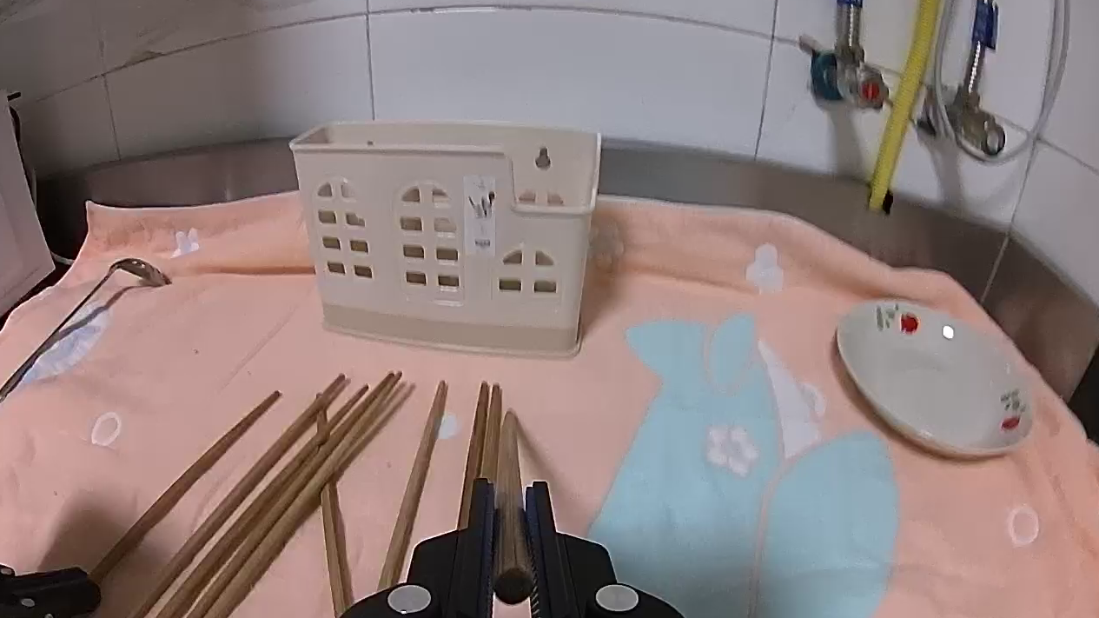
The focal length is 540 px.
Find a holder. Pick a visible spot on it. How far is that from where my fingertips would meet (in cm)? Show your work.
Where the fingertips would meet: pixel (506, 510), depth ≈ 12.9 cm
Holder: pixel (444, 242), depth ≈ 32.1 cm
Forward = object depth − fingertip depth = 32.1 − 12.9 = 19.2 cm
Right of the fingertips ≈ -3.6 cm
Down from the fingertips ≈ -11.1 cm
Total distance = √(forward² + right² + down²) = √(19.2² + (-3.6)² + (-11.1)²) = 22.5 cm
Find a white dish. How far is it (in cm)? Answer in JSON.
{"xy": [939, 381], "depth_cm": 32.5}
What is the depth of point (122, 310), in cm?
40.4
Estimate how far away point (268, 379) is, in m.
0.341
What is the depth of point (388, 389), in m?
0.334
